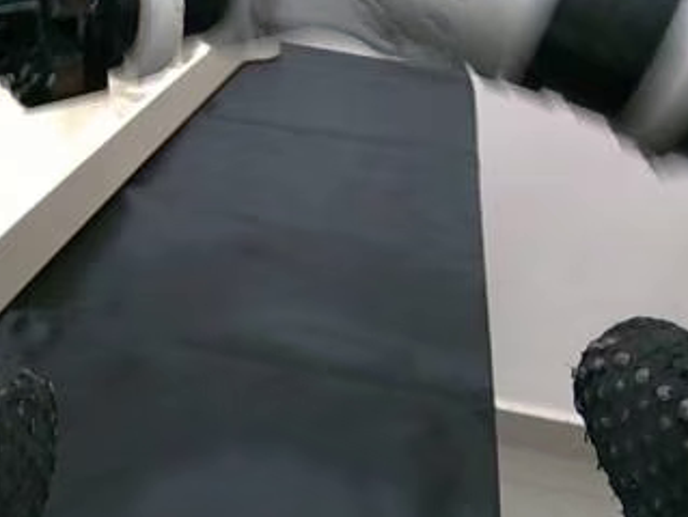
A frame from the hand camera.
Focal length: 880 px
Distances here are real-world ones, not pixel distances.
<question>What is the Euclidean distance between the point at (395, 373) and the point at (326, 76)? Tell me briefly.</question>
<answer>Close to 33.6 centimetres.</answer>
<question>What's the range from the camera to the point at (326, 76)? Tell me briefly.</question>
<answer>Looks like 63.8 centimetres.</answer>
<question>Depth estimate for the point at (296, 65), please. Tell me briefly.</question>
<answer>It's roughly 64.4 centimetres from the lens.</answer>
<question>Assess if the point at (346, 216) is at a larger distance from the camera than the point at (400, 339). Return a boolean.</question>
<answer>true</answer>
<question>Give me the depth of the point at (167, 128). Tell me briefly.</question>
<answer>49.1 centimetres, roughly.</answer>
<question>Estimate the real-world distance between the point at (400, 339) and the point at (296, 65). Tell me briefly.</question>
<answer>Just about 32.5 centimetres.</answer>
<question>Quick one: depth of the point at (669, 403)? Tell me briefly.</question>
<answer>Looks like 8.9 centimetres.</answer>
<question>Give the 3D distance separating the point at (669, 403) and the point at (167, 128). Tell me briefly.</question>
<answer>approx 43.3 centimetres</answer>
